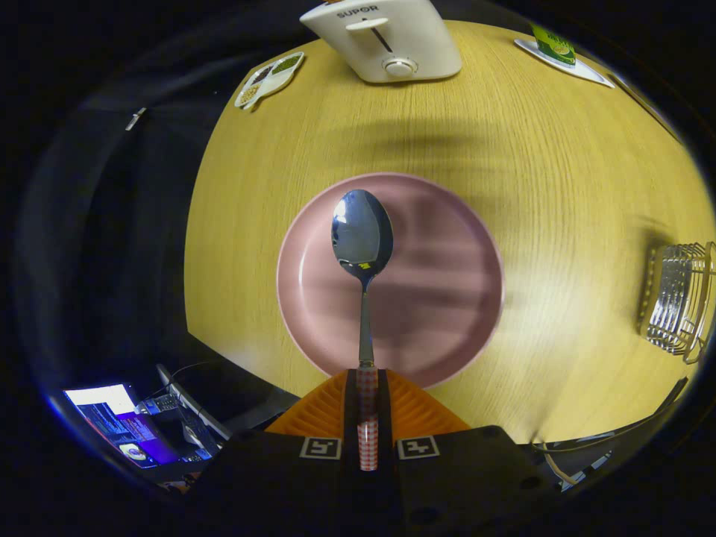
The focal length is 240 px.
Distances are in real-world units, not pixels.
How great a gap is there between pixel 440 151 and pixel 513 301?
0.562 ft

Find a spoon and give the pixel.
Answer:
[362,245]

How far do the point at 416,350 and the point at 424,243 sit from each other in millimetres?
110

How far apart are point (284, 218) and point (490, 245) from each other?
0.231 m

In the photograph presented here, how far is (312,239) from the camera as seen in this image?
0.246 m

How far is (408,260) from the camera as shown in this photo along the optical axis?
0.211 meters

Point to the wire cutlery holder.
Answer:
(680,298)

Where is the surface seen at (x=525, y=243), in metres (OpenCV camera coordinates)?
(0.139, -0.026, 0.169)

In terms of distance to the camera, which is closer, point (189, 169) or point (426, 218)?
point (426, 218)

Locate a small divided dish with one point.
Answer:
[268, 79]

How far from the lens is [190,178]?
672 millimetres

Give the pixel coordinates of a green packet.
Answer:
(561, 51)

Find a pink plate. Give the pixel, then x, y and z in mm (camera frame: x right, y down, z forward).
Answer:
(454, 298), at (80, 28, 190)

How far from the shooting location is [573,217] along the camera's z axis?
0.474 feet

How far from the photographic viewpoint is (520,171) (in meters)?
0.166

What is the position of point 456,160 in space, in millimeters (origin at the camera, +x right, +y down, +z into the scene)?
(90, -116, 193)

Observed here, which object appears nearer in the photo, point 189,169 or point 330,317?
point 330,317

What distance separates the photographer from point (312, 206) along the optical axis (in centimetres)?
22.7

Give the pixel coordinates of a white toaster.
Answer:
(382, 37)

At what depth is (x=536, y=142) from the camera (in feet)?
0.503

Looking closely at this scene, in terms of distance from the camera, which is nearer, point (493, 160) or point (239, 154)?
point (493, 160)

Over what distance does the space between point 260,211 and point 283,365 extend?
242 mm

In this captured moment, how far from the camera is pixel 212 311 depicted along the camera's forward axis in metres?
0.385
